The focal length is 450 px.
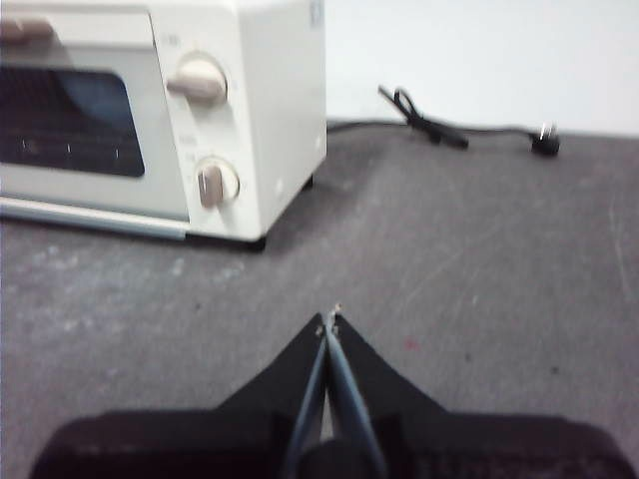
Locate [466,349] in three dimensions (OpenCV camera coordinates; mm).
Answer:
(93, 75, 303)

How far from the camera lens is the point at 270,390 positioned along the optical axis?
86 mm

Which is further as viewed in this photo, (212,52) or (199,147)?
(199,147)

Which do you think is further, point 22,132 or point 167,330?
point 22,132

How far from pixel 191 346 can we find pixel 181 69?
0.189m

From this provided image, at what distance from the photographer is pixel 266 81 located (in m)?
0.340

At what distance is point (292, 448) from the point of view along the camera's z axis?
0.076 m

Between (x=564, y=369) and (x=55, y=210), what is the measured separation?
42.9 cm

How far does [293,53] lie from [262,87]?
0.074m

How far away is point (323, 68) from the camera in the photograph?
0.479m

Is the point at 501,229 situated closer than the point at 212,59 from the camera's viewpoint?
No

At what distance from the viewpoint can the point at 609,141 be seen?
66.1 centimetres

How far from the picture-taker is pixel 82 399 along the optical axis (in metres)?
0.266

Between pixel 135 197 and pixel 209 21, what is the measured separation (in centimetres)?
16.4

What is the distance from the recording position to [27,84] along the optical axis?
351 mm

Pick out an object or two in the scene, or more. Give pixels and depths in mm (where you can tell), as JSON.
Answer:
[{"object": "cord", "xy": [462, 131]}, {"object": "oven", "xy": [160, 115], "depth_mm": 333}]

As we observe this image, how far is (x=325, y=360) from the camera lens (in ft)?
0.371

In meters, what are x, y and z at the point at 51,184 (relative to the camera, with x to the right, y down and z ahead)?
(-0.244, -0.048, 0.399)
